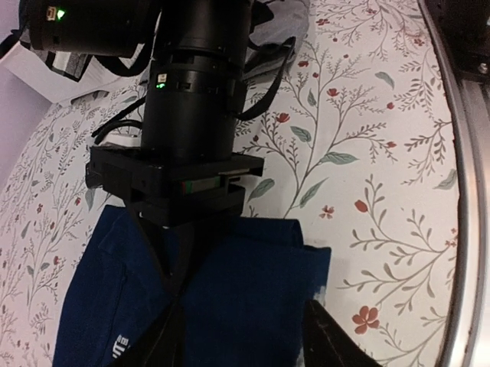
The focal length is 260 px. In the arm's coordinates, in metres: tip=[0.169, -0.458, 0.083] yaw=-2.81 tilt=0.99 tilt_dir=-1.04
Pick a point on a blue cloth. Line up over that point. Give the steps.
Blue cloth: at (106, 287)
Going straight down, the gripper lands at: (277, 312)
Offset right in the picture ≈ -0.136 m
Offset up in the picture ≈ 0.012 m
Picture right, in the arm's axes = (cos(yaw), sin(yaw)) = (cos(-2.81), sin(-2.81)) = (-0.946, -0.326)
Picture up, in the arm's axes = (-sin(yaw), cos(yaw)) = (0.326, -0.946)
Move = offset right × picture right + offset up × picture up = -0.136 × (-0.946, -0.326) + 0.012 × (0.326, -0.946) = (0.133, 0.033) m
Goal = tip + move = (0.169, -0.458) + (0.133, 0.033) = (0.302, -0.425) m
Length of the move = √(0.133² + 0.033²) = 0.137 m
Lined up already (within 0.02 m)? 0.137 ≥ 0.02, so no
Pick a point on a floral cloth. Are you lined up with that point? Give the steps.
Floral cloth: at (354, 134)
Going straight down, the gripper lands at: (277, 312)
Offset right in the picture ≈ 0.074 m
Offset up in the picture ≈ 0.133 m
Picture right, in the arm's axes = (cos(yaw), sin(yaw)) = (cos(-2.81), sin(-2.81)) = (-0.946, -0.326)
Picture up, in the arm's axes = (-sin(yaw), cos(yaw)) = (0.326, -0.946)
Move = offset right × picture right + offset up × picture up = 0.074 × (-0.946, -0.326) + 0.133 × (0.326, -0.946) = (-0.027, -0.150) m
Goal = tip + move = (0.169, -0.458) + (-0.027, -0.150) = (0.142, -0.608) m
Length of the move = √((-0.027)² + (-0.150)²) = 0.152 m
Lined up (within 0.02 m)? 0.152 ≥ 0.02, so no
